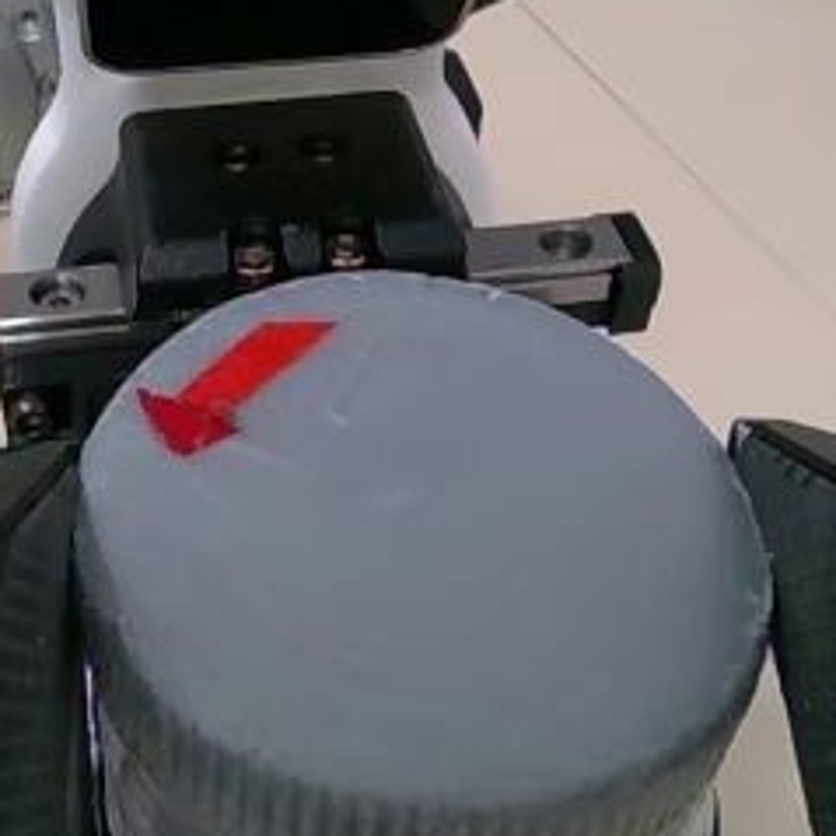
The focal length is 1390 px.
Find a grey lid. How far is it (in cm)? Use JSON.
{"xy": [428, 634], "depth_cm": 8.5}
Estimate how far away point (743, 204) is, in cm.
49.3
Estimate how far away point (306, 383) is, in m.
0.10
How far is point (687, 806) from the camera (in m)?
0.09
